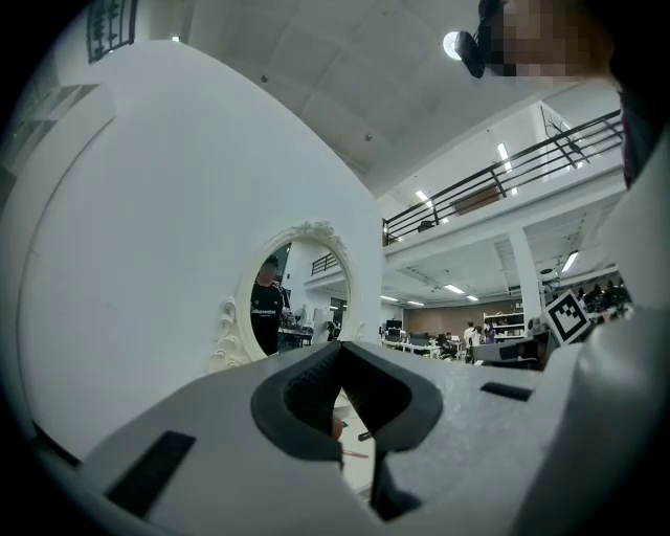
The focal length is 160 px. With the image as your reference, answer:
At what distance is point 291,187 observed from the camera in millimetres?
717

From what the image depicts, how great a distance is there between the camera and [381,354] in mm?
86

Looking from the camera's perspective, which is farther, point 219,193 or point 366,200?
point 366,200

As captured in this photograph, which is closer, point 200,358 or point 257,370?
point 257,370

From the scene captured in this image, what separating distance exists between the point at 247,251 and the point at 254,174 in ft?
1.256

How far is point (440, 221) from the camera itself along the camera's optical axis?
2732 mm

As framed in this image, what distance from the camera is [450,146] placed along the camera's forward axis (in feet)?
8.659

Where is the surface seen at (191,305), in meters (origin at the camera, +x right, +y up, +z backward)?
(-0.502, -0.135, -0.422)

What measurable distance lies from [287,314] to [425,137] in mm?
4742

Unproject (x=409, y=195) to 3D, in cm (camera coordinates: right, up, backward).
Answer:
(242.3, 236.2, -473.1)

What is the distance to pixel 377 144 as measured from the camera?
11.984ft

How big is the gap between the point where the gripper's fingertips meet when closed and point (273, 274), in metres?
0.578

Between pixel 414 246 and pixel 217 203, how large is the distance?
303.7cm

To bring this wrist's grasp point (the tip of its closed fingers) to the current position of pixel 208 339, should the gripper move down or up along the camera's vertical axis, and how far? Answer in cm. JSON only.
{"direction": "down", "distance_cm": 20.4}

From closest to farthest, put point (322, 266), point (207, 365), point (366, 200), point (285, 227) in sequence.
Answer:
point (207, 365) < point (285, 227) < point (322, 266) < point (366, 200)

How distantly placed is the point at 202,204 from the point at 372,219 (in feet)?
3.146

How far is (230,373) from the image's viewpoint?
0.063 metres

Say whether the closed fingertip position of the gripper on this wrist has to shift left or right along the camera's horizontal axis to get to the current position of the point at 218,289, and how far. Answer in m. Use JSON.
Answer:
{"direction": "left", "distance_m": 0.429}

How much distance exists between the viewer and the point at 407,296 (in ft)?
18.801

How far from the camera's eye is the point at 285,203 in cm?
67.9

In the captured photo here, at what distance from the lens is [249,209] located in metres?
0.584

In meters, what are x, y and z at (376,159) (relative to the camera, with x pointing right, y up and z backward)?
(1.169, 3.167, -4.105)

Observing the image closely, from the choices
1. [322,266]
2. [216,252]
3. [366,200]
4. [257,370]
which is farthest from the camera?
[366,200]

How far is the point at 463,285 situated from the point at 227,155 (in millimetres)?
5996

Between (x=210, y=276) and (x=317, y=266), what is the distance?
451 millimetres

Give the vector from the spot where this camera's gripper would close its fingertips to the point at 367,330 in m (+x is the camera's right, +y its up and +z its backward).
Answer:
(0.157, -0.289, -0.688)
